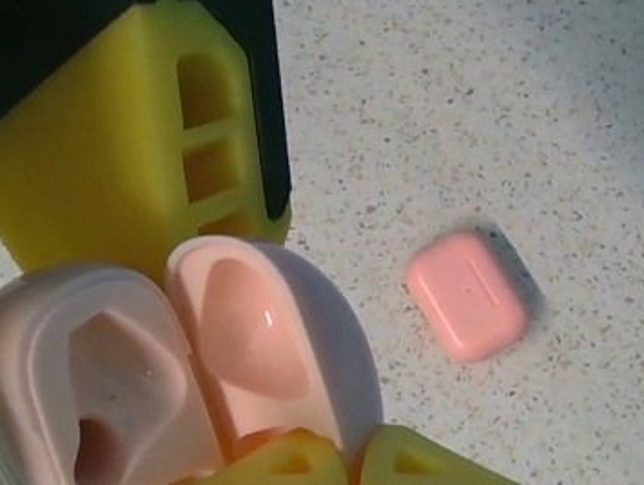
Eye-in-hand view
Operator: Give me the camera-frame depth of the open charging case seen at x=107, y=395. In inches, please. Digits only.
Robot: 3.3
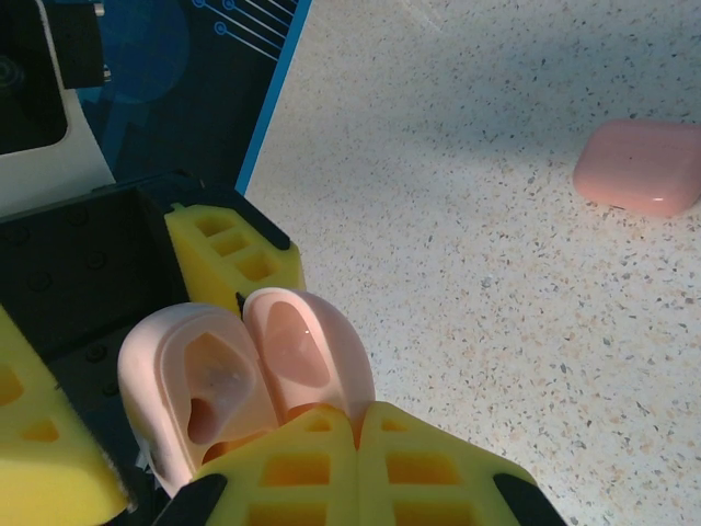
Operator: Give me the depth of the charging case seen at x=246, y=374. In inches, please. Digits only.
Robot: 3.3
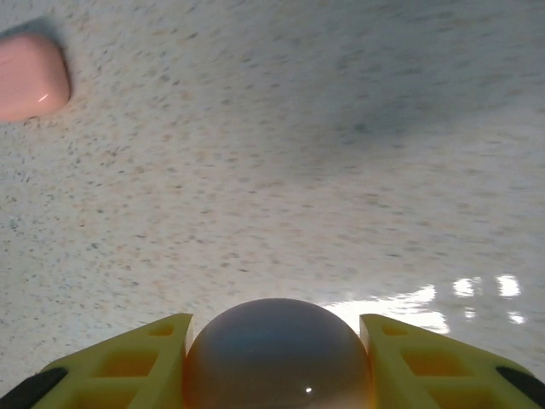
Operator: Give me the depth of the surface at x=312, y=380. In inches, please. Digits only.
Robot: 2.8
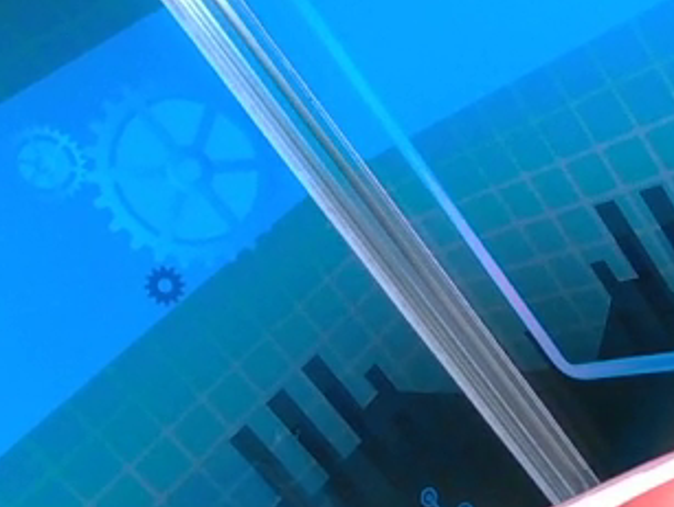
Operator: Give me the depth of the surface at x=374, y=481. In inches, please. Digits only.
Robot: 29.5
